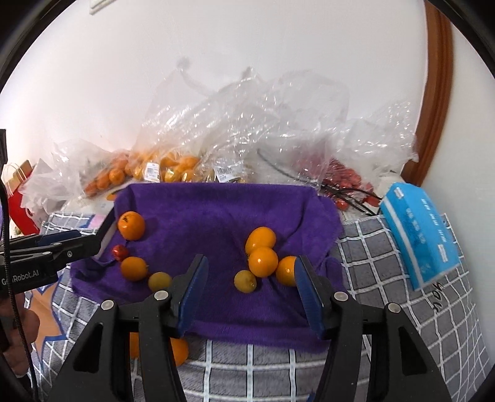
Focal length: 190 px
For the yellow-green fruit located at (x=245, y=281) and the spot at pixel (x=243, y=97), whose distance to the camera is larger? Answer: spot at pixel (x=243, y=97)
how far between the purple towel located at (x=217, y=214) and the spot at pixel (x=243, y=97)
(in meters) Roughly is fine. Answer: 0.18
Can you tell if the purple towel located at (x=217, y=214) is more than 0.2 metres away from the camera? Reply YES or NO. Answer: YES
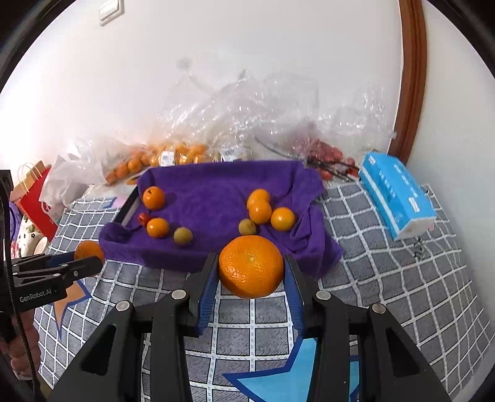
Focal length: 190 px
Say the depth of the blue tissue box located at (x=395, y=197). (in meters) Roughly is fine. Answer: 0.22
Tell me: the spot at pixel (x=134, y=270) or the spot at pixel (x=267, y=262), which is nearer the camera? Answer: spot at pixel (x=267, y=262)
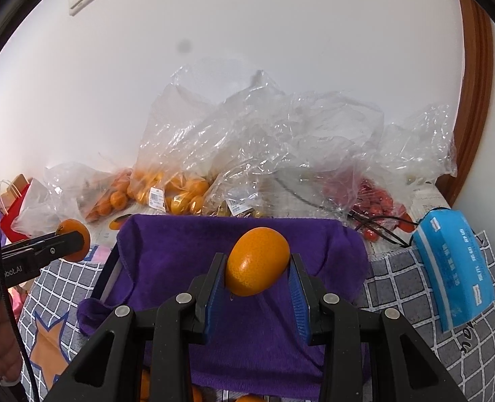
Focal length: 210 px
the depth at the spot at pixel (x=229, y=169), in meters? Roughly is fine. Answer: 0.29
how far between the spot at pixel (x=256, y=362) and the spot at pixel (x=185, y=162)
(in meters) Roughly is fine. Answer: 0.31
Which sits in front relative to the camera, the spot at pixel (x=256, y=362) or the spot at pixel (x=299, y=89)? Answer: spot at pixel (x=256, y=362)
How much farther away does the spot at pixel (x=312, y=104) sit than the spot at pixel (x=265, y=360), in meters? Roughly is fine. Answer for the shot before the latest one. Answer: 0.25
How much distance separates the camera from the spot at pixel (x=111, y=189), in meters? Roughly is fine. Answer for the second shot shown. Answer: 0.40
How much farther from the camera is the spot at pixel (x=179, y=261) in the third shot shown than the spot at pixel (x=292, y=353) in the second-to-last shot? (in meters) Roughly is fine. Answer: 0.12
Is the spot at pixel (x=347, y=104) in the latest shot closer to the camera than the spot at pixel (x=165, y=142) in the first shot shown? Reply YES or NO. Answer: YES
